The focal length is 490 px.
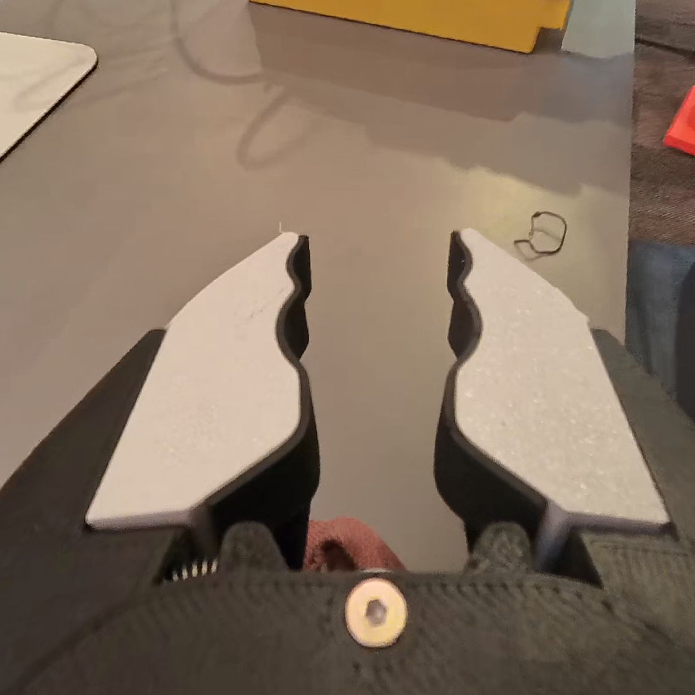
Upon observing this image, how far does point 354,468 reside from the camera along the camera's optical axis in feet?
0.741

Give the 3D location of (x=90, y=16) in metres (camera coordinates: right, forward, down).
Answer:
(-0.231, 0.416, -0.302)

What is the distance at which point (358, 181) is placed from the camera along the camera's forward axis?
0.998 feet

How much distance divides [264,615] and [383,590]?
1.2 cm

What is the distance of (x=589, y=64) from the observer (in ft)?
1.131

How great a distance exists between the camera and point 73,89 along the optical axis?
1.203 ft

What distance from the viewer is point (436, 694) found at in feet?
0.159

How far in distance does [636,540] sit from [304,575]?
4.0 cm

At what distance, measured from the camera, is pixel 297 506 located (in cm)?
8.2

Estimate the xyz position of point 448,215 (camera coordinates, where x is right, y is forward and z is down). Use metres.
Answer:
(0.064, 0.286, -0.083)

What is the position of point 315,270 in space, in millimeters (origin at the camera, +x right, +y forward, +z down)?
(-17, 275, -46)

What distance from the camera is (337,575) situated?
57 mm

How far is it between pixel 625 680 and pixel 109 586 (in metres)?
0.054

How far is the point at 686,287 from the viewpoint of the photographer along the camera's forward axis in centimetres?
29.4

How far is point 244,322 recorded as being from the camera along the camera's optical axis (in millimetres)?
95

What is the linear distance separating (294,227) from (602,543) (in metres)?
0.256
